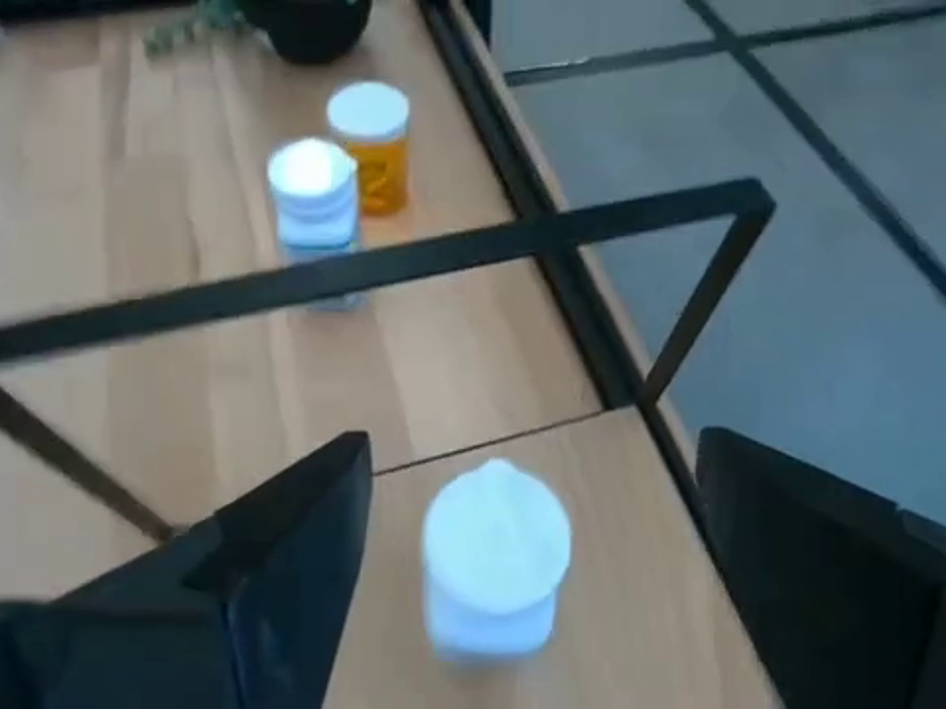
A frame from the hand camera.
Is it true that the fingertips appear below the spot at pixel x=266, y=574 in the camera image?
No.
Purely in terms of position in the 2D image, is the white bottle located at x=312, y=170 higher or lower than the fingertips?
The white bottle located at x=312, y=170 is higher in the 2D image.
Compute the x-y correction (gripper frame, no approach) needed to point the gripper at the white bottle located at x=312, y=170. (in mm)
The gripper should go 93 mm to the left and 31 mm up.
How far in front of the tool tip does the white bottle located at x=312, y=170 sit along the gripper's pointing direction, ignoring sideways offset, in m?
That'd be 0.211 m.
